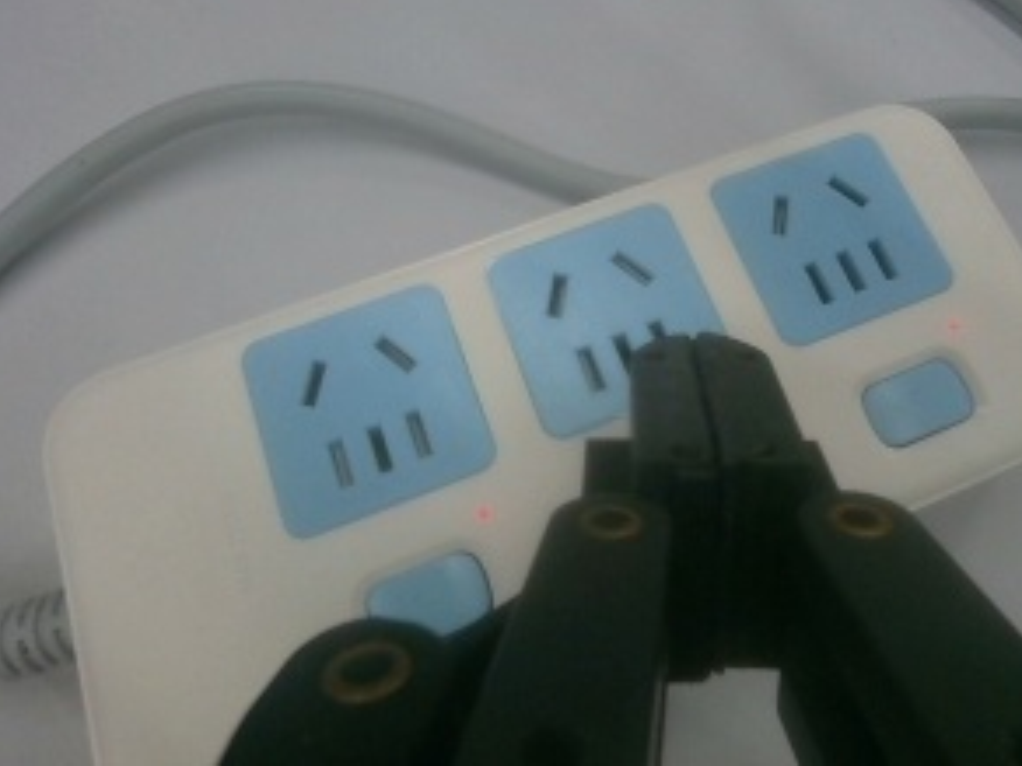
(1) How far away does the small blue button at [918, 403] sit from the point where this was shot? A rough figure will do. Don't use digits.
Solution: Thirteen centimetres.
